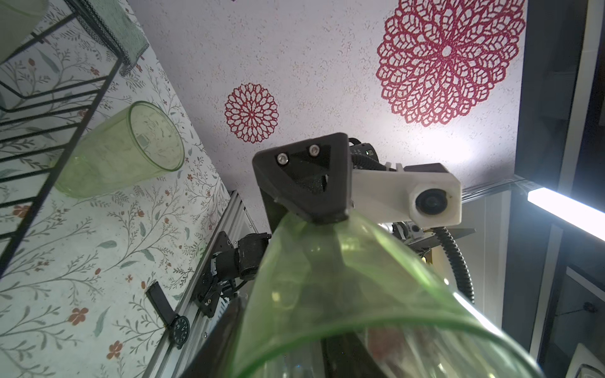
### From where the camera sits, is the clock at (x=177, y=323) farther or closer than the green tumbler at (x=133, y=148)?
farther

### Quick check: is the end effector to the right of the green tumbler? Write 1 for yes and 0 for no.
1

### Centring the clock horizontally in the frame: does it need to travel right or left?
right

